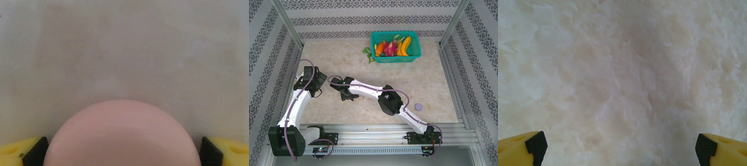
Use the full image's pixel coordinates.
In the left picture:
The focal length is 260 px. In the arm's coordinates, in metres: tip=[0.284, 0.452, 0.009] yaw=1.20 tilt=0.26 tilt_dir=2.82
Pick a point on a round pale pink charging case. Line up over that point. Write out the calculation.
Round pale pink charging case: at (121, 154)
Going straight down, the gripper lands at: (124, 150)
Offset right in the picture: about -0.001 m
Offset up in the picture: about 0.008 m
Picture right, in the arm's axes = (cos(yaw), sin(yaw)) = (cos(1.20), sin(1.20)) = (0.362, 0.932)
Picture up, in the arm's axes = (-sin(yaw), cos(yaw)) = (-0.932, 0.362)
Move = offset right * picture right + offset up * picture up = -0.001 * (0.362, 0.932) + 0.008 * (-0.932, 0.362) = (-0.008, 0.002) m
New position = tip + move = (0.284, 0.452) + (-0.008, 0.002) = (0.276, 0.454) m
Length of the move = sqrt((-0.008)^2 + 0.002^2) = 0.008 m
Already lined up (within 0.02 m)? 0.008 < 0.02, so yes
